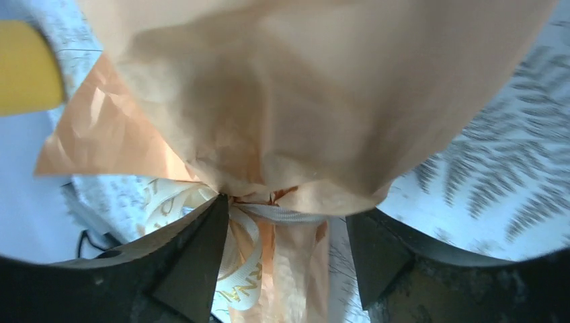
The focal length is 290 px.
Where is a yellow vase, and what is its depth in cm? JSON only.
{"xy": [30, 75], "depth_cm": 37.2}
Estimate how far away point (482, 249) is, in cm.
15.0
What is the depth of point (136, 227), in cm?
45.2
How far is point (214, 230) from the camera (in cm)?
12.1
